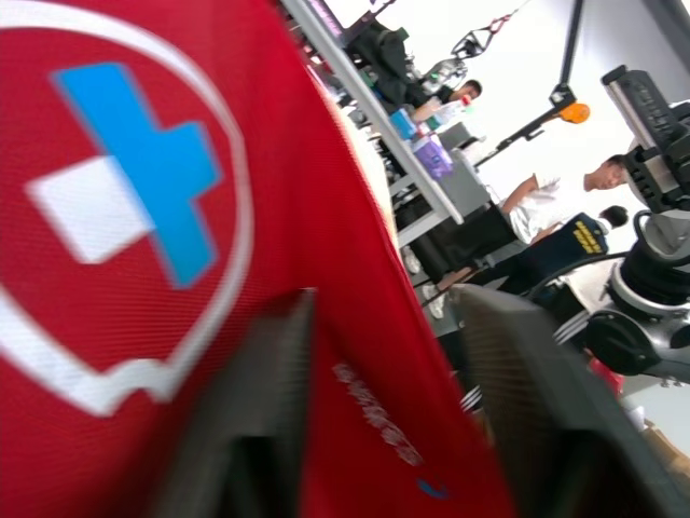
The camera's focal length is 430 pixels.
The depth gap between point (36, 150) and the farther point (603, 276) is 32.0 centimetres.
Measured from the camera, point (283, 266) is 10.3 centimetres away.
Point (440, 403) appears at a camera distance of 9.6 centimetres.
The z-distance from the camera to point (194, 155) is 9.3 centimetres.
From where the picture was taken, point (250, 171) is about 10.4 centimetres away.
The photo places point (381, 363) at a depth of 10.1 centimetres.
